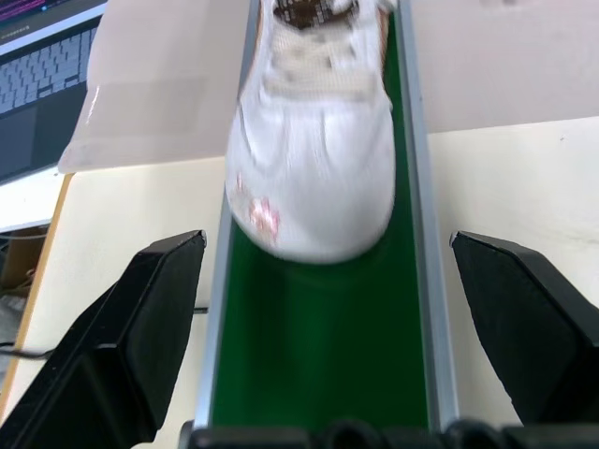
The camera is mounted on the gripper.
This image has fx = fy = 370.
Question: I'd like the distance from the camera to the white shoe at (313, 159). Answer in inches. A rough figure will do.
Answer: 5 inches

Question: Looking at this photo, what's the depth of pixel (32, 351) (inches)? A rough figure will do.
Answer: 9 inches

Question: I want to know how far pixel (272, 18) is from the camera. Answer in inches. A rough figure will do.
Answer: 6 inches

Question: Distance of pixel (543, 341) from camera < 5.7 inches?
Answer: yes

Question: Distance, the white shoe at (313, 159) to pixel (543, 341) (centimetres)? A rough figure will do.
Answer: 9 centimetres

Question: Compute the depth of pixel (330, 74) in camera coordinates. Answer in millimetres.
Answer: 141 millimetres

